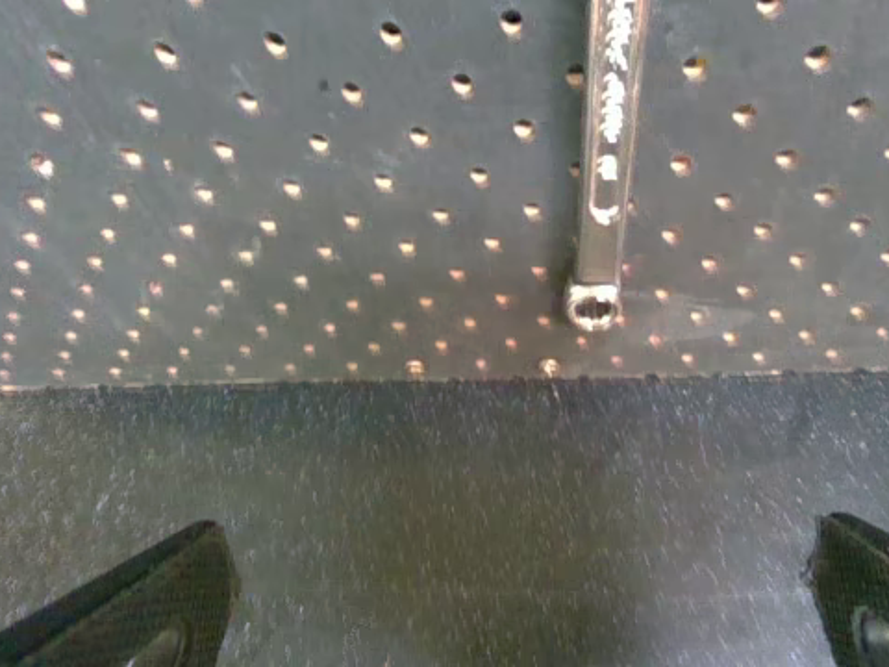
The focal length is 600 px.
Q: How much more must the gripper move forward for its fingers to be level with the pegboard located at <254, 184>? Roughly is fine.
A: 0.09 m
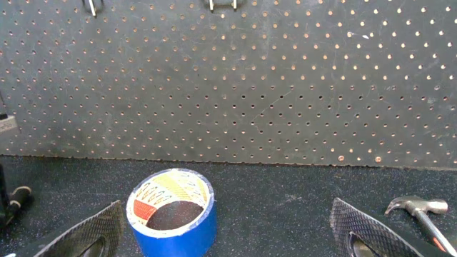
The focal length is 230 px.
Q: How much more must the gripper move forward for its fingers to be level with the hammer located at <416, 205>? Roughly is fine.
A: 0.12 m
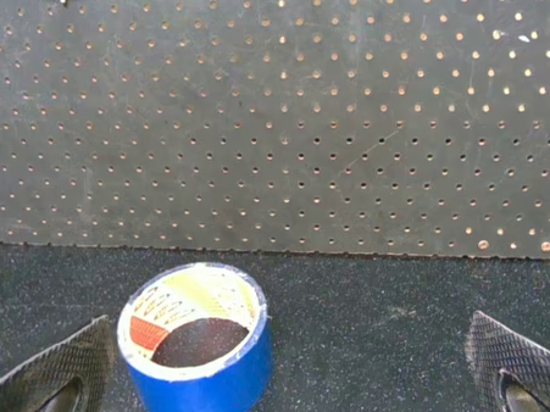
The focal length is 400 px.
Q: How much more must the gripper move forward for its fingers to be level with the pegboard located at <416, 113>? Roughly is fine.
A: 0.23 m
